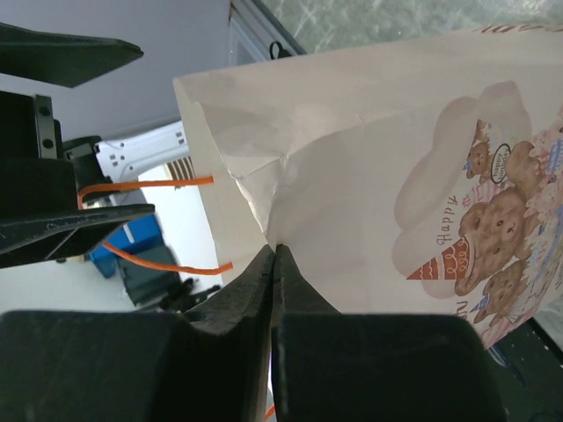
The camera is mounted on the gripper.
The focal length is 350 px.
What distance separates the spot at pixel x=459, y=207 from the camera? 7.2 in.
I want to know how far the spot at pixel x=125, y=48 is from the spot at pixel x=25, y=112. 3.8 in.
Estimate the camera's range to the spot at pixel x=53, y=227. 6.4 in.
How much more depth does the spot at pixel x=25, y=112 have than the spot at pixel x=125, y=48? 1.7 in.
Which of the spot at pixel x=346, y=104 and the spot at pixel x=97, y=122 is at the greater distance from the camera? The spot at pixel x=97, y=122.
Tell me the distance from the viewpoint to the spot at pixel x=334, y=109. 6.1 in.
